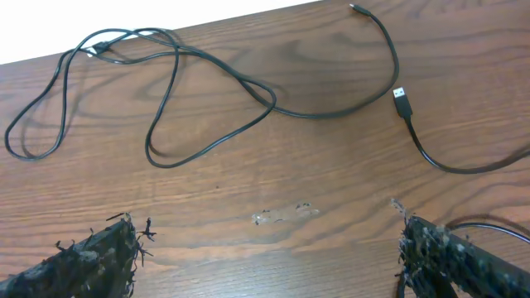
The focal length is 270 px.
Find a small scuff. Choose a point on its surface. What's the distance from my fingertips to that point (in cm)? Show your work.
Where the fingertips would meet: pixel (262, 246), depth ≈ 9.5 cm
Small scuff: pixel (285, 213), depth ≈ 32.8 cm
Ahead = object depth − fingertip depth = 32.8 − 9.5 = 23.3 cm
Right of the fingertips ≈ 2.8 cm
Down from the fingertips ≈ 4.5 cm
Distance = √(ahead² + right² + down²) = √(23.3² + 2.8² + 4.5²) = 23.9 cm
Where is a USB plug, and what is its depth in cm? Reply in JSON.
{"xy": [401, 98], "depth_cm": 34.1}
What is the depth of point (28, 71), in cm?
43.4
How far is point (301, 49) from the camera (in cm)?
38.8
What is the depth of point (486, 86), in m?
0.342
